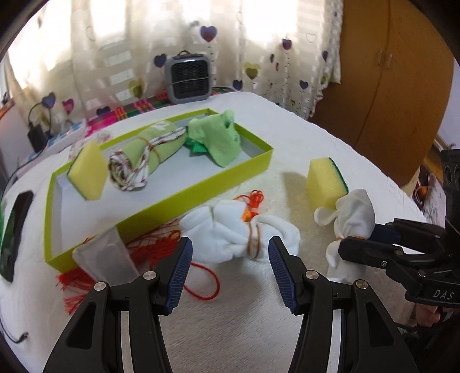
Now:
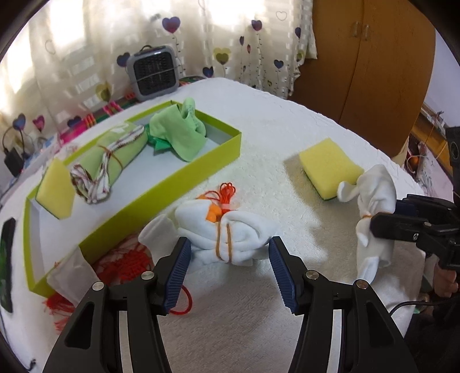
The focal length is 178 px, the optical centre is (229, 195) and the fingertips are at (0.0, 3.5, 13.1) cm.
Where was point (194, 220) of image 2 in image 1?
[230, 218]
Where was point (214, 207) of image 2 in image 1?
[246, 209]
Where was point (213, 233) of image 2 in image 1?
[246, 231]
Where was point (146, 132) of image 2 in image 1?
[186, 134]
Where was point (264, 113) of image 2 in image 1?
[290, 133]
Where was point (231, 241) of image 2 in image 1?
[259, 240]
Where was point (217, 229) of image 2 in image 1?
[249, 228]
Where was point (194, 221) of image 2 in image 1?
[230, 219]
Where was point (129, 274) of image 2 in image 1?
[159, 258]
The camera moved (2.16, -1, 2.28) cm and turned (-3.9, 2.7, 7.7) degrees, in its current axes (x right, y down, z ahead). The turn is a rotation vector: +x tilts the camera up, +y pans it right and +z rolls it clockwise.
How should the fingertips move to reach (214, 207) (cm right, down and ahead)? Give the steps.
Match in image 1: (246, 209)
Lens distortion: small
With the camera's turn undone = (246, 209) rotated by (3.9, -2.7, -7.7) degrees = (238, 195)
Disparity in x = 238 - 214 = 24 px
Pixels from centre = 238 - 229 = 9 px
Depth = (focal length * move right - pixels from centre * move ahead) / disparity = (178 * 2.16 - 9 * 2.28) / 24 = (384.48 - 20.52) / 24 = 363.96 / 24 = 15.2 cm
Right of the camera = (x - centre x) * depth / focal length = (214 - 229) * 15.2 / 178 = -1.3 cm
Down from the camera = (y - centre y) * depth / focal length = (207 - 195) * 15.2 / 178 = 1.0 cm
Offset = (right, down, depth) - fingertips = (-1.3, 1.0, 15.2) - (0.0, 3.5, 13.1) = (-1.3, -2.5, 2.1) cm
If I closed now, would that point be between the fingertips? no
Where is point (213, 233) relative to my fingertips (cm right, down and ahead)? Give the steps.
Match in image 1: (246, 231)
Lens distortion: small
With the camera's turn undone = (246, 231) rotated by (3.9, -2.7, -7.7) degrees = (241, 216)
Disparity in x = 241 - 213 = 28 px
Pixels from centre = 241 - 229 = 12 px
Depth = (focal length * move right - pixels from centre * move ahead) / disparity = (178 * 2.16 - 12 * 2.28) / 28 = (384.48 - 27.36) / 28 = 357.12 / 28 = 12.8 cm
Right of the camera = (x - centre x) * depth / focal length = (213 - 229) * 12.8 / 178 = -1.2 cm
Down from the camera = (y - centre y) * depth / focal length = (233 - 195) * 12.8 / 178 = 2.7 cm
Offset = (right, down, depth) - fingertips = (-1.2, 2.7, 12.8) - (0.0, 3.5, 13.1) = (-1.2, -0.8, -0.3) cm
If I closed now, would that point be between the fingertips? yes
